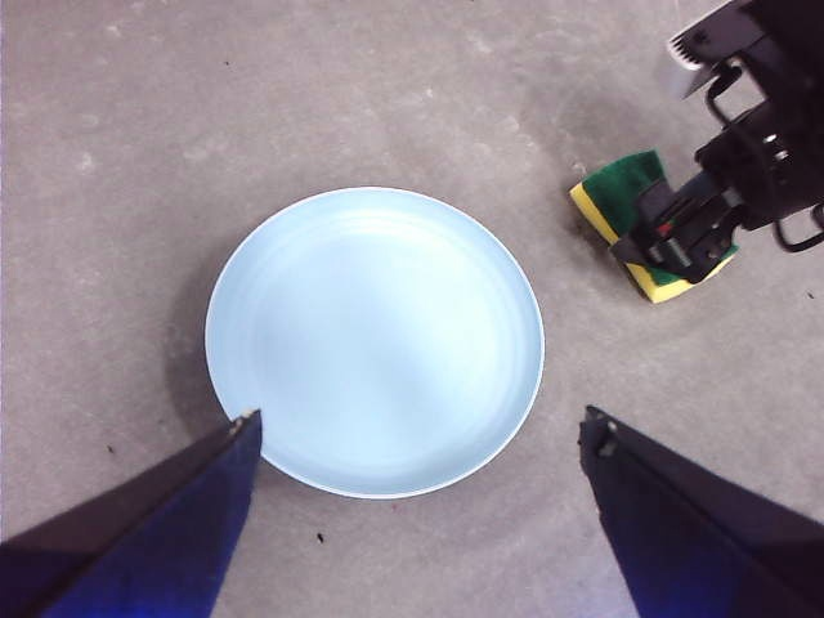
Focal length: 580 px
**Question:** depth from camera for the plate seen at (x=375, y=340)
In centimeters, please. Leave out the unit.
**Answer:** 37.0

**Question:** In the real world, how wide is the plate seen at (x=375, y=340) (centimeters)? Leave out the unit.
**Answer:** 20.1

